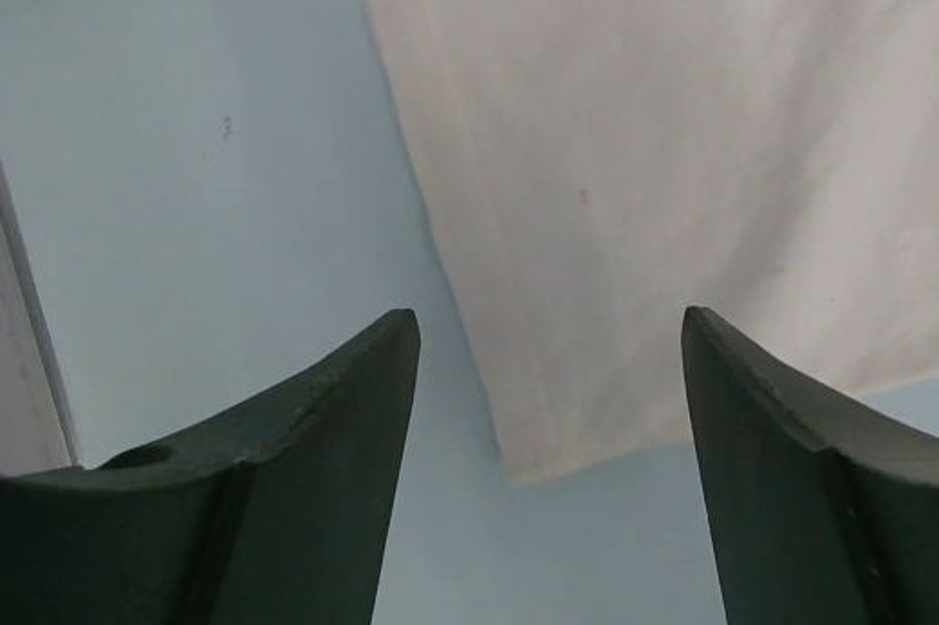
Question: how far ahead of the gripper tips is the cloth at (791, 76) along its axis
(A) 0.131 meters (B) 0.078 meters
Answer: B

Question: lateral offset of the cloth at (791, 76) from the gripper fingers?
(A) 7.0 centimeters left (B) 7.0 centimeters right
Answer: B

